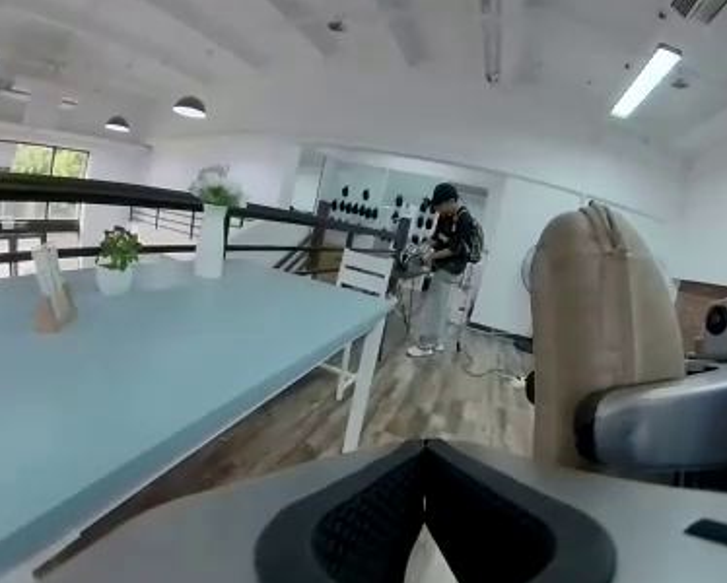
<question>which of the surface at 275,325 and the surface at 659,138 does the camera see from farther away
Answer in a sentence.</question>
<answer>Between the surface at 275,325 and the surface at 659,138, the one lying at greater depth is the surface at 659,138.</answer>
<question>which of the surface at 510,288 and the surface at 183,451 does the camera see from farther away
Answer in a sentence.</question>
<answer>Between the surface at 510,288 and the surface at 183,451, the one lying at greater depth is the surface at 510,288.</answer>
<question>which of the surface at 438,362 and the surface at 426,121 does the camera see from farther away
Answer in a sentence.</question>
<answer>Between the surface at 438,362 and the surface at 426,121, the one lying at greater depth is the surface at 426,121.</answer>
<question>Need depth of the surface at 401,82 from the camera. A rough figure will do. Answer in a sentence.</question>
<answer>The surface at 401,82 lies at roughly 12 ft from the camera.</answer>
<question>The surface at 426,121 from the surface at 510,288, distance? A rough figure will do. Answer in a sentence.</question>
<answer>A straight line from the surface at 426,121 to the surface at 510,288 would be 8 ft long.</answer>
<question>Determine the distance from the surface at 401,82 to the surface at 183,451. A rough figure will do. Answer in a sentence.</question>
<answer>The surface at 183,451 lies at a distance from the surface at 401,82 of about 15 ft.</answer>
